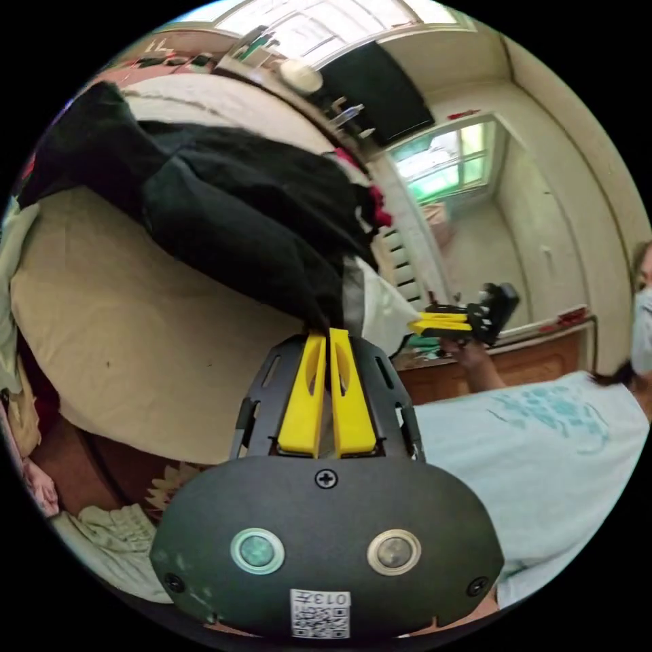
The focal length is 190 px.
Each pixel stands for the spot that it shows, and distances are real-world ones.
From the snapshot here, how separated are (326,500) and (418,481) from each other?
28 millimetres

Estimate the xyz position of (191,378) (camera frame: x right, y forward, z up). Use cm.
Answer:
(-12.3, 14.1, -4.3)

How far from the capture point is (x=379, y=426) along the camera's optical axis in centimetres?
6.7

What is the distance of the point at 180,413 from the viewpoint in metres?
0.127

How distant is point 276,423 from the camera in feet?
0.220

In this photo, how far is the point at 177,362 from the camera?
0.134 metres

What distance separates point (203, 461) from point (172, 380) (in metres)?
0.080

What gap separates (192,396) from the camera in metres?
0.139

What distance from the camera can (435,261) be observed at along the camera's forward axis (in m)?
1.119

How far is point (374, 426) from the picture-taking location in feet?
0.221

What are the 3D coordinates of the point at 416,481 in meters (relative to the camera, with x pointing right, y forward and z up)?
(0.026, 0.043, -0.045)

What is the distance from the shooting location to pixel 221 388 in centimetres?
16.0

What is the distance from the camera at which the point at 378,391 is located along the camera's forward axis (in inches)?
3.19

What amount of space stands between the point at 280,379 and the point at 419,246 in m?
1.359

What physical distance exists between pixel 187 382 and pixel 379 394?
0.160 meters

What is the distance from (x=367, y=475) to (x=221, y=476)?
44mm

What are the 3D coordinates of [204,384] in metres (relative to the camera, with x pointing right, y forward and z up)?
(-0.114, 0.149, -0.049)
